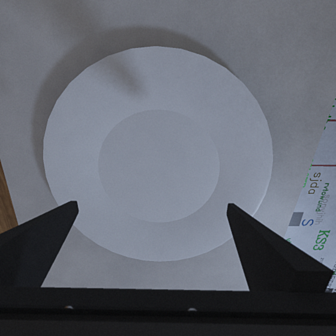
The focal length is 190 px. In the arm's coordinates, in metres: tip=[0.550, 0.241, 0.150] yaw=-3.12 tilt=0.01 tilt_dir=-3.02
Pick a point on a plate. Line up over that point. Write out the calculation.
Plate: at (157, 152)
Going straight down, the gripper lands at: (158, 165)
Offset right in the image: about -0.001 m
Offset up in the image: about 0.014 m
Image right, in the arm's axes = (cos(yaw), sin(yaw)) = (cos(-3.12), sin(-3.12)) = (-1.000, -0.022)
Image up, in the arm's axes = (-sin(yaw), cos(yaw)) = (0.022, -1.000)
Move = offset right * image right + offset up * image up = -0.001 * (-1.000, -0.022) + 0.014 * (0.022, -1.000) = (0.001, -0.014) m
Target = tip + move = (0.550, 0.241) + (0.001, -0.014) = (0.551, 0.227) m
Length of the move = sqrt(0.001^2 + (-0.014)^2) = 0.014 m
Lined up to begin with (within 0.02 m)? 0.014 < 0.02, so yes
